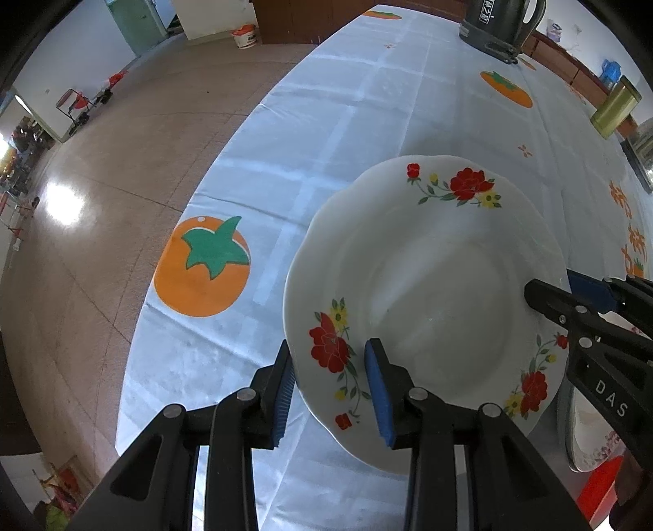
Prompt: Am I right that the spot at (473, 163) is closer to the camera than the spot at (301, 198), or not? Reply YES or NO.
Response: YES

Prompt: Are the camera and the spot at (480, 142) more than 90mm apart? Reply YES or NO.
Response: YES

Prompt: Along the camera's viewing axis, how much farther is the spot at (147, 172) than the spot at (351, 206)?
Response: 1133mm

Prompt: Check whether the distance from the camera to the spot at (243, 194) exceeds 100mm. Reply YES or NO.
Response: YES

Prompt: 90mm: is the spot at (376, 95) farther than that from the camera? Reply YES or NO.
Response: YES

